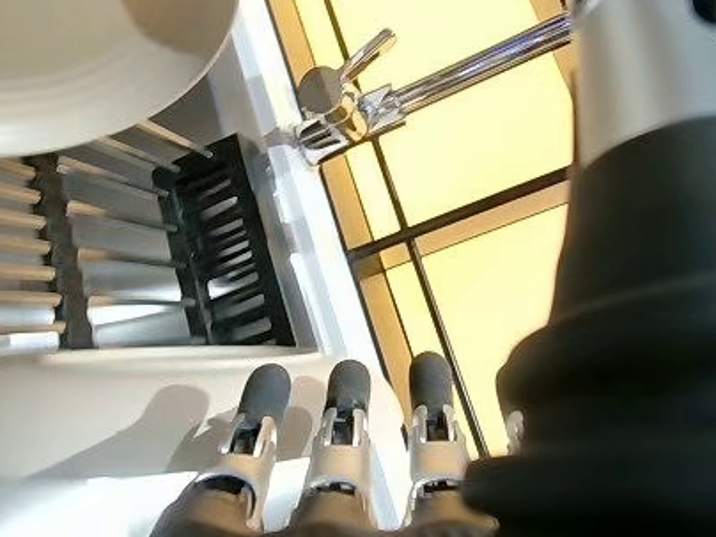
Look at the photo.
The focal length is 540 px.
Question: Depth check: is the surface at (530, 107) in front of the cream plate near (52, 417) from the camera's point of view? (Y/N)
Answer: N.

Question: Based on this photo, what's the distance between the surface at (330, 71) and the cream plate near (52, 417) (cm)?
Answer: 33.4

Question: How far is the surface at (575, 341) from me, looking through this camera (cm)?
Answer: 5.3

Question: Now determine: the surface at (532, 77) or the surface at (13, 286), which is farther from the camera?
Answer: surface at (532, 77)

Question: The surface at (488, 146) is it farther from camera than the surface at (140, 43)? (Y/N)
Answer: Y.

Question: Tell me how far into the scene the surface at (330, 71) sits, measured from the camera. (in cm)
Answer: 42.8

